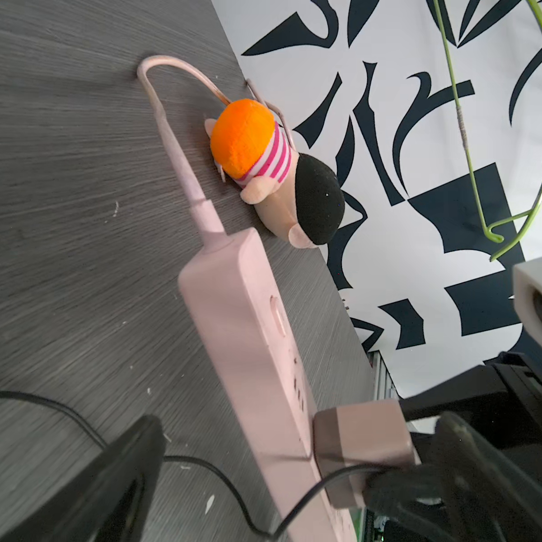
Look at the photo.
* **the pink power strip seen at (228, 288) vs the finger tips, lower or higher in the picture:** higher
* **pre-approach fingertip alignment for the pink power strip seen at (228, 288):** left: 2 cm and up: 3 cm
